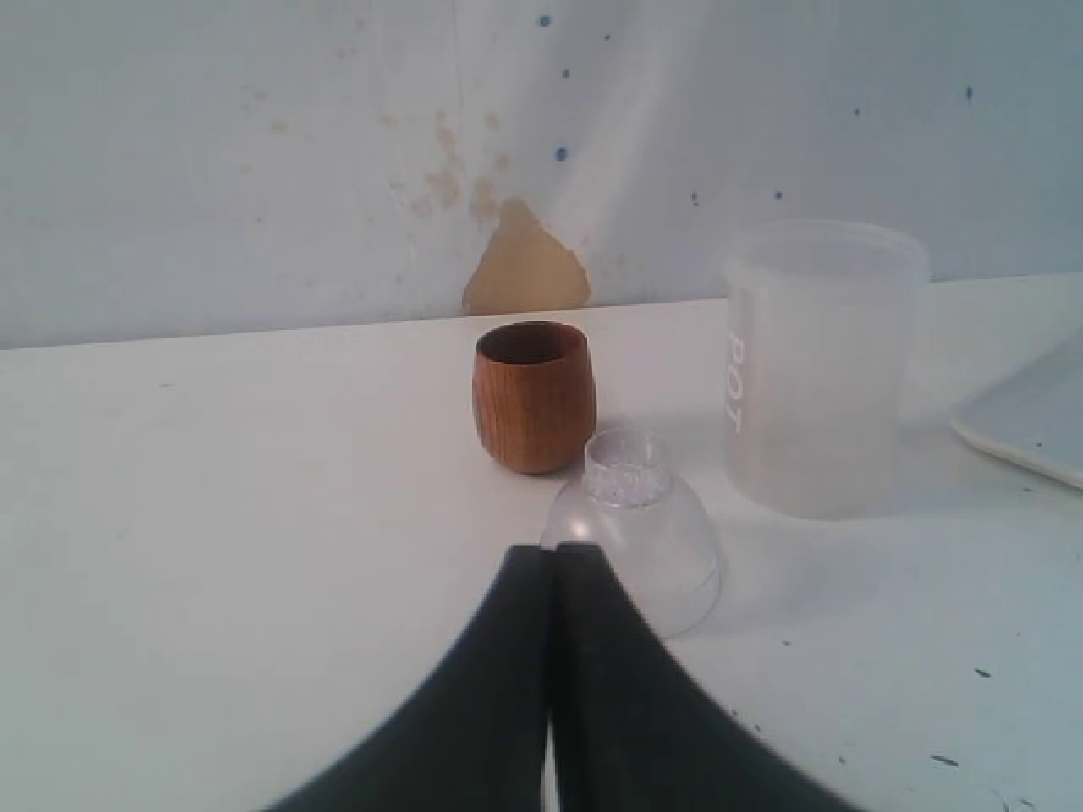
What's the actual width across the brown wooden cup at <535, 413>?
2.9 in
From this vantage point, how far off is the frosted translucent cup at <824, 291>?
15.5 in
Sanity check: how long is the frosted translucent cup at <824, 291> really?
6.4 in
